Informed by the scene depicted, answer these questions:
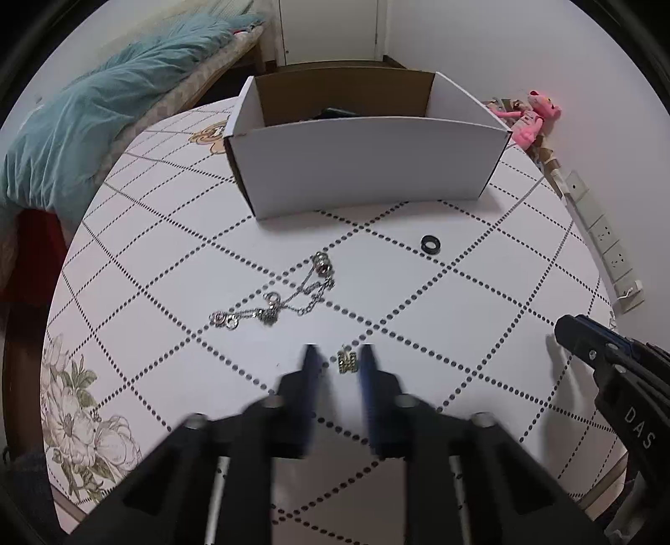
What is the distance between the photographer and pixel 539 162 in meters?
0.561

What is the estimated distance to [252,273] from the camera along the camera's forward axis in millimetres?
152

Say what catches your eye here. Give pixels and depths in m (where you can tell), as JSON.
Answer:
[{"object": "open white cardboard box", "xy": [360, 168], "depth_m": 0.144}, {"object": "silver chain necklace", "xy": [292, 301]}, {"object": "white dotted-diamond tablecloth", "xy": [481, 294], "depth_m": 0.145}]

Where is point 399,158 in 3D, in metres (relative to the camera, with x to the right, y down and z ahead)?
(0.038, -0.077, 0.140)

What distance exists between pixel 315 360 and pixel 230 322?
0.059m

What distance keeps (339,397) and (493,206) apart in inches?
7.42

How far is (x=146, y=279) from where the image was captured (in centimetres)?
15.0

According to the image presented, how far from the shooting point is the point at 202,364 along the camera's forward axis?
0.413 ft

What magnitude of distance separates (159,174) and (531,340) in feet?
1.181

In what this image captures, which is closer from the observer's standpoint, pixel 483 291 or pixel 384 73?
pixel 483 291

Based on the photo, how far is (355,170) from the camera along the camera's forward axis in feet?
0.478

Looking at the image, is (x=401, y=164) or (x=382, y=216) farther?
(x=382, y=216)

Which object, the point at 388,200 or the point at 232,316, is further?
the point at 388,200

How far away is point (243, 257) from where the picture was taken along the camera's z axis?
0.157m

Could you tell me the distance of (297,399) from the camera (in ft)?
0.271

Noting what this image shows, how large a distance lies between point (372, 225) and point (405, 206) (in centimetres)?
3.2

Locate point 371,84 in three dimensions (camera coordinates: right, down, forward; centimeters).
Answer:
(3.2, -18.7, 18.4)

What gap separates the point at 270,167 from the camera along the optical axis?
13.3 centimetres
